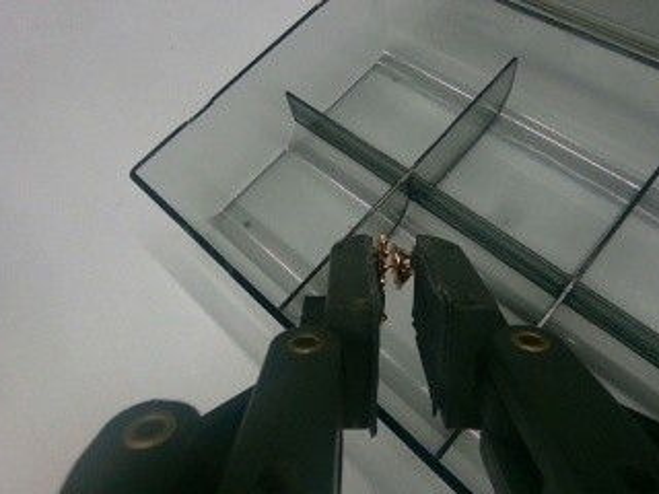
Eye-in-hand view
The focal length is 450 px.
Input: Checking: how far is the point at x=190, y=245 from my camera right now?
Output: 17.9 centimeters
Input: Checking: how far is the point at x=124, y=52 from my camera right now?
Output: 23.6 centimeters
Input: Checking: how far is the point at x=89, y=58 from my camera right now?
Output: 24.0 centimeters
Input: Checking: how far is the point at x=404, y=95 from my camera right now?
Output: 18.4 centimeters
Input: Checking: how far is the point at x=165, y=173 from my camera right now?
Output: 14.7 centimeters
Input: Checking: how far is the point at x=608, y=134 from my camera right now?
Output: 15.5 centimeters
